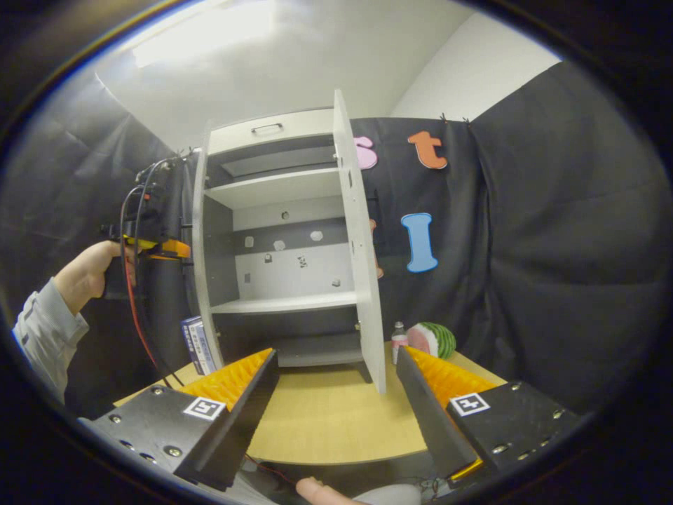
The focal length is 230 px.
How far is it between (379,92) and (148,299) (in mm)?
3239

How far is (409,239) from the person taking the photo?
1076 millimetres

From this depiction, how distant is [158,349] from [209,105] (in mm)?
2691

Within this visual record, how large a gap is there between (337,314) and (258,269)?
17.23 inches

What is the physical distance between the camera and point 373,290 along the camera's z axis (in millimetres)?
416

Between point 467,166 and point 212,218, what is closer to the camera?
point 212,218

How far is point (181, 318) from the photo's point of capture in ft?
3.499

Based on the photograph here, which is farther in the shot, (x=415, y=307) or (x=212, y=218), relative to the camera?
(x=415, y=307)

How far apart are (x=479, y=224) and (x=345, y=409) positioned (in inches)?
45.65

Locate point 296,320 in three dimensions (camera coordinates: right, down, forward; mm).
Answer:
(-190, 370, 1023)

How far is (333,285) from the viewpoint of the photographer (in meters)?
0.989

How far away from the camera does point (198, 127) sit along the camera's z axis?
73.39 inches

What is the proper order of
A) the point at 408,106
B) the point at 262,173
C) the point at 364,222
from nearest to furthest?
1. the point at 364,222
2. the point at 262,173
3. the point at 408,106

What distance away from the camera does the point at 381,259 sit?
108.3 cm

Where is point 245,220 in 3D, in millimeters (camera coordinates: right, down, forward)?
(-419, -169, 975)

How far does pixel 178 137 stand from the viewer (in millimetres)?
1808

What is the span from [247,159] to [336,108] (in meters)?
0.443

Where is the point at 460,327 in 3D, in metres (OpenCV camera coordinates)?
(0.715, 0.488, 1.095)

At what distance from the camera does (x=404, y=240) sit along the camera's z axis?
3.531ft

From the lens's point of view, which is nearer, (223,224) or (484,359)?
(223,224)

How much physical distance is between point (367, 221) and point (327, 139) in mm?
529

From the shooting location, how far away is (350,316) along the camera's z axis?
103.2 centimetres

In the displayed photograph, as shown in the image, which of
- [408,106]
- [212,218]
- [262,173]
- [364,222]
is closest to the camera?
[364,222]
